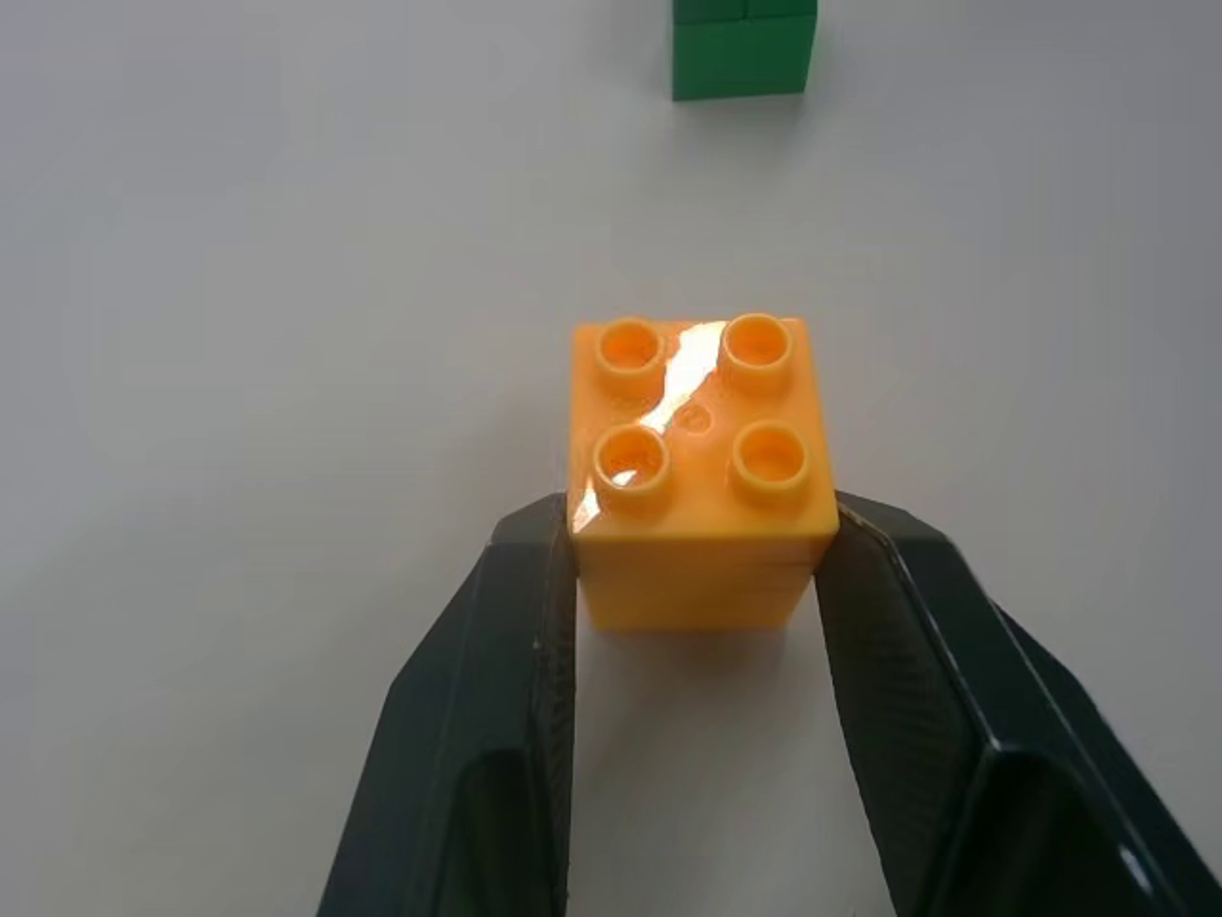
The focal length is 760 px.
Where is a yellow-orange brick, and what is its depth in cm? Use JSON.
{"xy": [701, 476], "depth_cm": 8.8}
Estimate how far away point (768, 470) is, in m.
0.09
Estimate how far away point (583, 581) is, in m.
0.10
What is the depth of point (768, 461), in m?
0.09
